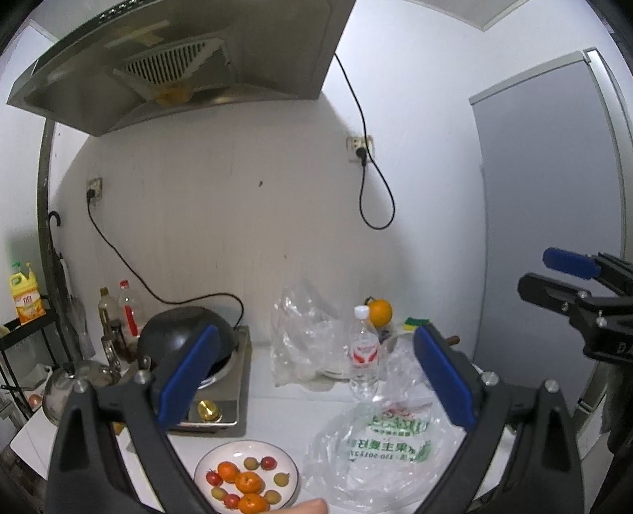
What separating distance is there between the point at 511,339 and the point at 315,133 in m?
0.917

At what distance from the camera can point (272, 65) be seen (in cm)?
53.4

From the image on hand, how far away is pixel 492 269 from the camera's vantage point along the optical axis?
65.9cm

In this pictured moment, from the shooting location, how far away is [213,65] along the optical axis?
494mm

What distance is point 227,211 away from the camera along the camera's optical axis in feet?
2.442

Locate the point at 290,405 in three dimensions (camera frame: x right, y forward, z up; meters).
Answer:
(-0.061, 0.508, -0.348)

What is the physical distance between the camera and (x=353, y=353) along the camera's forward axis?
1.631 ft

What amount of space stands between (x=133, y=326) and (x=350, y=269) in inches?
29.33

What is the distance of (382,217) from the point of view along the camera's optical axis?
820 mm

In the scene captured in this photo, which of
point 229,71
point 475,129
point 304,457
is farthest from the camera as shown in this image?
point 475,129

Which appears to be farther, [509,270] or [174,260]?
[174,260]

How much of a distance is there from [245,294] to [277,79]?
692mm

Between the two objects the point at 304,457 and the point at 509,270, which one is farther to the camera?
the point at 509,270

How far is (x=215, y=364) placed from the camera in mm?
530

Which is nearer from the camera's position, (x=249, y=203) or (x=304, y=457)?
(x=304, y=457)

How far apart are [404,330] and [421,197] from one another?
483mm

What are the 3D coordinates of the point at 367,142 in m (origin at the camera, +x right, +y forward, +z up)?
(0.172, 0.772, 0.387)

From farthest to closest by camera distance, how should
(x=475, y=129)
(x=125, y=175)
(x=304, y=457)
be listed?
1. (x=475, y=129)
2. (x=125, y=175)
3. (x=304, y=457)

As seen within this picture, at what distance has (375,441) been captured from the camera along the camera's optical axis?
0.375 metres

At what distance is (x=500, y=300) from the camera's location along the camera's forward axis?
0.629 metres

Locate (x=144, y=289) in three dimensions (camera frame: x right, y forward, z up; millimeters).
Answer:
(-610, 730, -116)

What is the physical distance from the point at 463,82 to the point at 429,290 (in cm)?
96.0

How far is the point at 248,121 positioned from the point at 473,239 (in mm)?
963
